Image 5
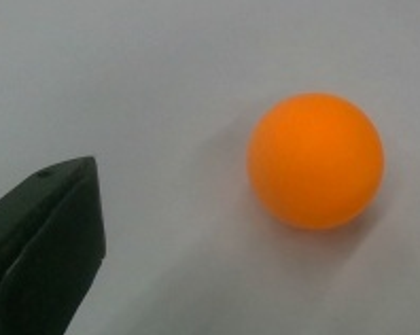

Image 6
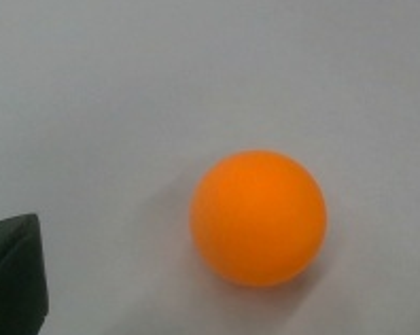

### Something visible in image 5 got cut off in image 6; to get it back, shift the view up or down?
Down

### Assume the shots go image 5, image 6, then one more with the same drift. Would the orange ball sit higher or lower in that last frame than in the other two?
Lower

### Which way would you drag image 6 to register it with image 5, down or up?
Up

